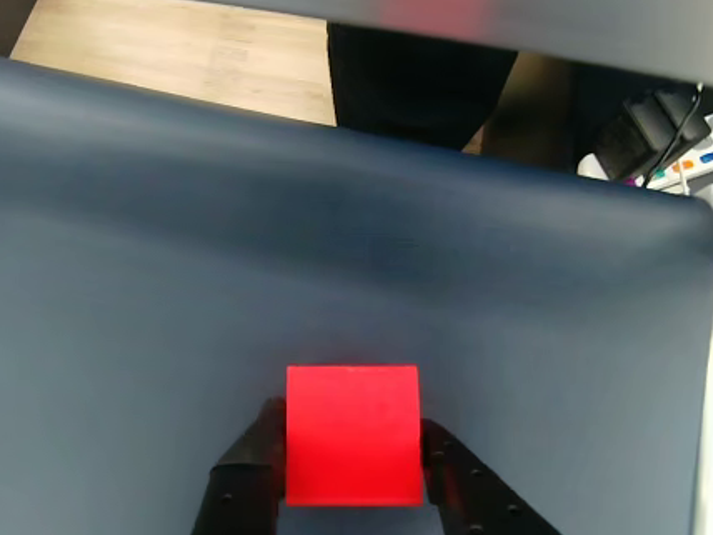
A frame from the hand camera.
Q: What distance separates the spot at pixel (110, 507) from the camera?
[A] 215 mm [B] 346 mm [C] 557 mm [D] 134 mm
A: D
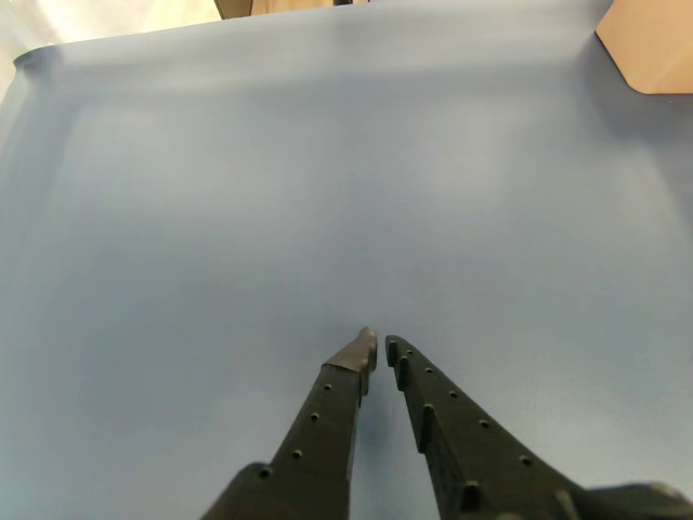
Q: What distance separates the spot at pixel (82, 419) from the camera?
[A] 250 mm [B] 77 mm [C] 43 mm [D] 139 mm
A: D
